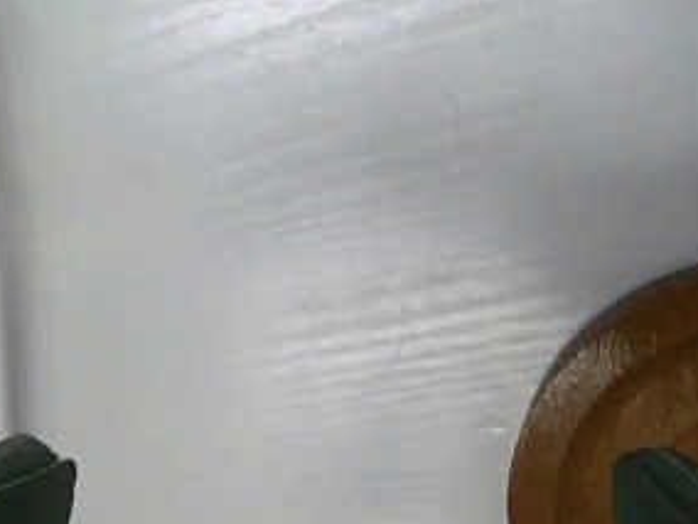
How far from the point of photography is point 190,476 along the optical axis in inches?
9.37

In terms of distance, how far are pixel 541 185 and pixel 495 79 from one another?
2.2cm

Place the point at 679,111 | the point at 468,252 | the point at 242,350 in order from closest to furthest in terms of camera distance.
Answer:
the point at 679,111
the point at 468,252
the point at 242,350

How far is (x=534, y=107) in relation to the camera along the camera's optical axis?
0.612 feet

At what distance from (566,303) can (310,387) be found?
0.202 feet

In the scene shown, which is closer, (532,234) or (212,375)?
(532,234)

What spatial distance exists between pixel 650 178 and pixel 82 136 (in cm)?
12.3

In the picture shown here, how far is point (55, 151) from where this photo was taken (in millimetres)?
223

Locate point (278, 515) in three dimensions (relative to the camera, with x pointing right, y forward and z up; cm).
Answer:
(-1.7, 23.3, -6.2)

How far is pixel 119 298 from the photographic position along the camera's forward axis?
0.229 m

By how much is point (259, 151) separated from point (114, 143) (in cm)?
3.5

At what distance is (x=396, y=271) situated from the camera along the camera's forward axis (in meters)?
0.205

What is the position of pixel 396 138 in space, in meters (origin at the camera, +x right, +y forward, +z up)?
(0.010, 0.197, 0.024)

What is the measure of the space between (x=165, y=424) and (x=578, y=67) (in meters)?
0.128

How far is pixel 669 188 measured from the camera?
7.19 inches

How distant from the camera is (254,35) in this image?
20.0 cm

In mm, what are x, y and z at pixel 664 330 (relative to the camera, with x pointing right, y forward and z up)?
(60, 181, -13)

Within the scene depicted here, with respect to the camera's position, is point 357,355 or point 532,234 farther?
point 357,355

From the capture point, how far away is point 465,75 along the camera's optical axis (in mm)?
189

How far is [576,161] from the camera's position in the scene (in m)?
0.187

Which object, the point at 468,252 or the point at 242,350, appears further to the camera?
the point at 242,350

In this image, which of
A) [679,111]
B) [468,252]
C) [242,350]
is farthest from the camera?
[242,350]
